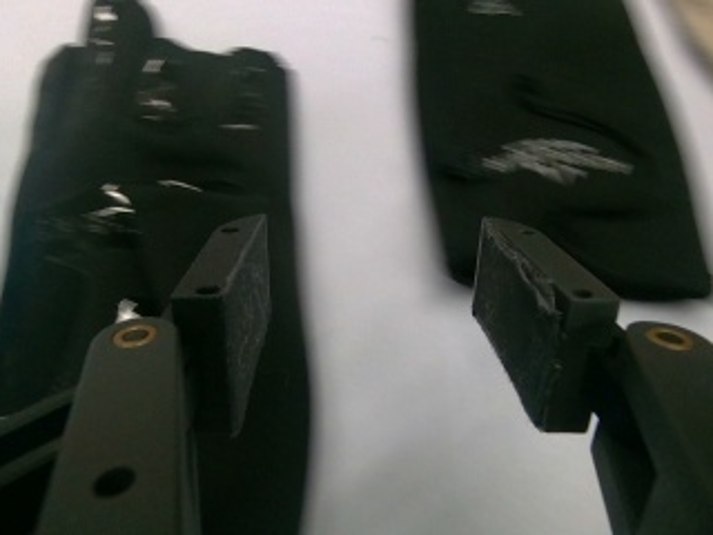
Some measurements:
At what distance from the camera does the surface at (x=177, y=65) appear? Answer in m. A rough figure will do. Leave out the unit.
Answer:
0.18
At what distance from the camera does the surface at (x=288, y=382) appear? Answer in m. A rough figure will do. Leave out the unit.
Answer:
0.14
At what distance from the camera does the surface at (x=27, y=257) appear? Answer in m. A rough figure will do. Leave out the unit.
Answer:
0.15
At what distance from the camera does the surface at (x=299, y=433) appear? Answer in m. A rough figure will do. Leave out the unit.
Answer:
0.14
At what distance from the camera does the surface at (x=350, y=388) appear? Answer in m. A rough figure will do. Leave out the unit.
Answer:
0.15
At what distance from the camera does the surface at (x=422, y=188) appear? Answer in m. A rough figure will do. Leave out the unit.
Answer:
0.18
